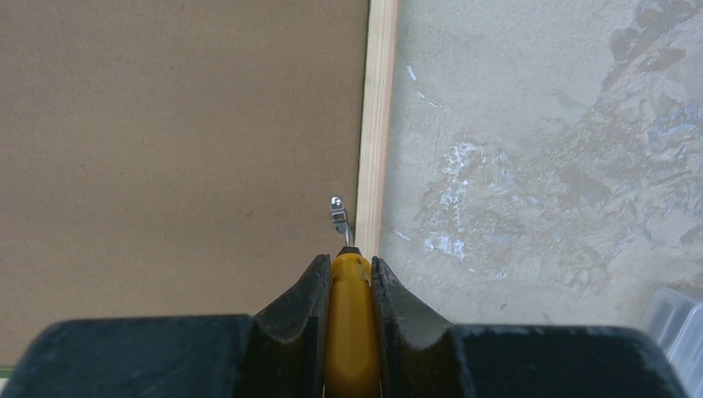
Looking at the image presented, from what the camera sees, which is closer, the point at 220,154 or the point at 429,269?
the point at 220,154

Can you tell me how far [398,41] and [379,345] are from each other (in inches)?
6.89

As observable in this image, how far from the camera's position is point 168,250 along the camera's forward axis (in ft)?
0.702

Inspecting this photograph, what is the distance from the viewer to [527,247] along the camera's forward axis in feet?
0.779

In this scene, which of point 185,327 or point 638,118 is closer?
point 185,327

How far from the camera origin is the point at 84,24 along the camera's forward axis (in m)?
0.186

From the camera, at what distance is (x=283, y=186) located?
210mm

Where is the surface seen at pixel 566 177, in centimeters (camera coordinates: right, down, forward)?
(13.3, -1.7, 22.8)

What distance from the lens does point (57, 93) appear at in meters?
0.192

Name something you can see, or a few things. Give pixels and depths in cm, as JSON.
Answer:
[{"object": "yellow-handled driver", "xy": [351, 332], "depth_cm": 9.4}]

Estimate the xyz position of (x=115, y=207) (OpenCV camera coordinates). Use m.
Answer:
(-0.141, 0.002, 0.207)

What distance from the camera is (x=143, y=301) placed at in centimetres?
22.0

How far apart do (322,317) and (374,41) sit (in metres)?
0.153

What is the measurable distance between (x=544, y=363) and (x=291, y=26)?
202 millimetres

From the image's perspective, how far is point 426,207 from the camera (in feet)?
0.747

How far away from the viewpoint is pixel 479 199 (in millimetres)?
229

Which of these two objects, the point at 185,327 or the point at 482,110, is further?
the point at 482,110

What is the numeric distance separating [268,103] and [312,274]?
4.69 inches
